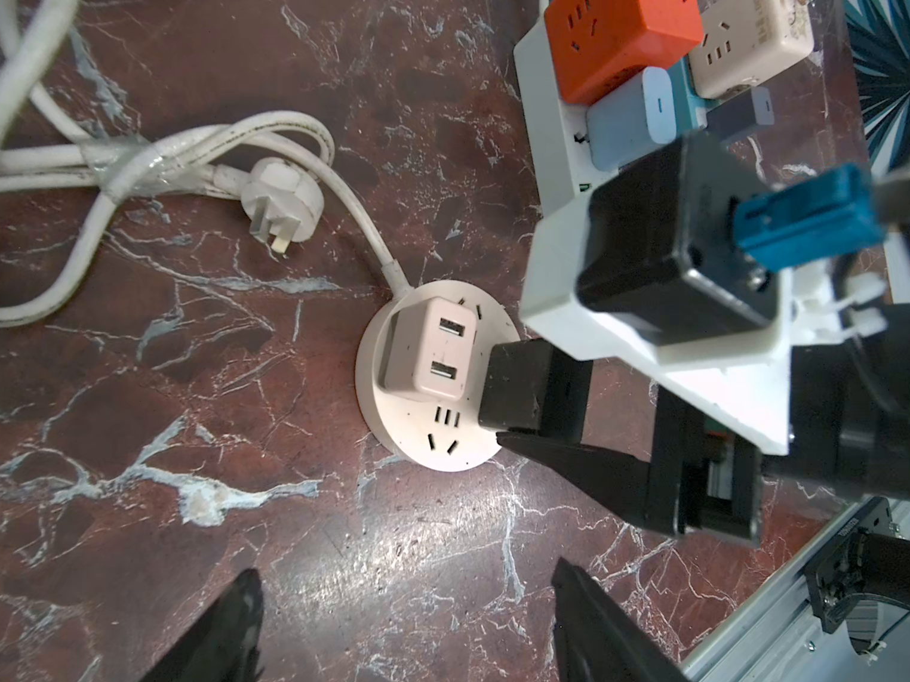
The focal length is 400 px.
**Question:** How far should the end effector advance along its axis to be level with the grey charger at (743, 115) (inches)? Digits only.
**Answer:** 12

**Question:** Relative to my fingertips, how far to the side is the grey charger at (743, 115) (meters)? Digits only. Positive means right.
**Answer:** +0.27

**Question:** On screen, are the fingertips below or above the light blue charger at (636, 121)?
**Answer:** Below.

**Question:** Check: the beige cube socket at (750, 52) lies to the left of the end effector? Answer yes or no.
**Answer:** No.

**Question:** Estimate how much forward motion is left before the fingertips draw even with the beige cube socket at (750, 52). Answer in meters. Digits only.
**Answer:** 0.30

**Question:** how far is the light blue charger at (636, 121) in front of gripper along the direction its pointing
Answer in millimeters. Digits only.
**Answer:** 220

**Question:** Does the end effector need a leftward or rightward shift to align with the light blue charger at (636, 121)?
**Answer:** right

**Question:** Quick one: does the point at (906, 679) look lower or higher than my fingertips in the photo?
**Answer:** Lower.

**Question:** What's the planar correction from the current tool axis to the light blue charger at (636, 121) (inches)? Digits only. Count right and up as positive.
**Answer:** [+6, +4]

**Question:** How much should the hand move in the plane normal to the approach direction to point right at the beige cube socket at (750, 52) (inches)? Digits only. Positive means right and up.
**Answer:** [+10, +6]

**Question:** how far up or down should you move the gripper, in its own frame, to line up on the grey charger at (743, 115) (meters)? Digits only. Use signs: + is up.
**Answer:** +0.11

